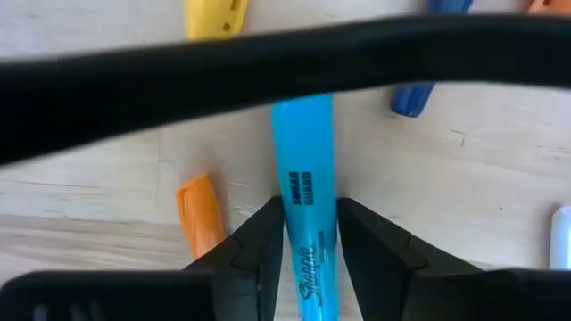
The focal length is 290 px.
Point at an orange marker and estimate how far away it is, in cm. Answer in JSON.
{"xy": [199, 209], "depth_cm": 8.8}
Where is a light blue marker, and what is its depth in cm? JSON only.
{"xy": [302, 116], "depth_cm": 8.2}
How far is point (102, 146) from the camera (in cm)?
8.4
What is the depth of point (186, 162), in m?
0.087
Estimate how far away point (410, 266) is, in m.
0.060
